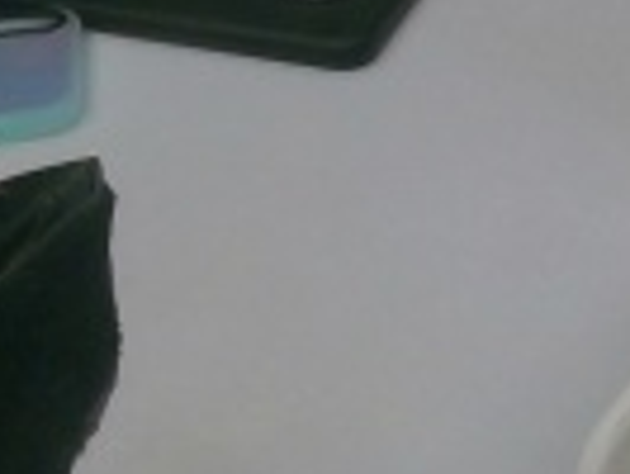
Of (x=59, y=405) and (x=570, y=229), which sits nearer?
(x=59, y=405)

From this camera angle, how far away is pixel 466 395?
0.241 m

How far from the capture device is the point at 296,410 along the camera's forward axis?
244 mm

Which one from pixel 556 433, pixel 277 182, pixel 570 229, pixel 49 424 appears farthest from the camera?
pixel 277 182

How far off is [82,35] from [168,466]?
20.7cm

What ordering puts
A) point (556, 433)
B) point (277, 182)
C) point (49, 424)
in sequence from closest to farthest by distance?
point (49, 424) < point (556, 433) < point (277, 182)

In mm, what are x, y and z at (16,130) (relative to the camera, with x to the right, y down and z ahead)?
(-93, -34, 338)

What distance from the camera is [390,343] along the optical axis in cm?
25.6

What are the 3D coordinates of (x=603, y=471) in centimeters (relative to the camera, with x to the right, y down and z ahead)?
(3.1, 2.5, 10.9)

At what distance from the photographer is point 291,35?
1.182ft

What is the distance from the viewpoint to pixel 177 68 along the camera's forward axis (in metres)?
0.366

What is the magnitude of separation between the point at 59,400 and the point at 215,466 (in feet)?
0.493

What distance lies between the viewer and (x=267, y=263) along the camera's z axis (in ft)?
0.932

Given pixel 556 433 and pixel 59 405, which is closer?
pixel 59 405

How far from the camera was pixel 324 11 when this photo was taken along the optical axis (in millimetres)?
369

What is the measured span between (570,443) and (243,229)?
0.113 metres

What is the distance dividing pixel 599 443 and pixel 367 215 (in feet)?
0.612

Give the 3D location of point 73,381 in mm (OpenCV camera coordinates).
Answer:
(-20, 12, 90)

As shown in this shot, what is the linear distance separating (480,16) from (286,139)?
0.334 feet

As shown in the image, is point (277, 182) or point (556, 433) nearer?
point (556, 433)

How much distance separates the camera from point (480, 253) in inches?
10.92

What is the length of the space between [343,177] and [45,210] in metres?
0.225

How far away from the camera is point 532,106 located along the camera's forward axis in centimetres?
33.0
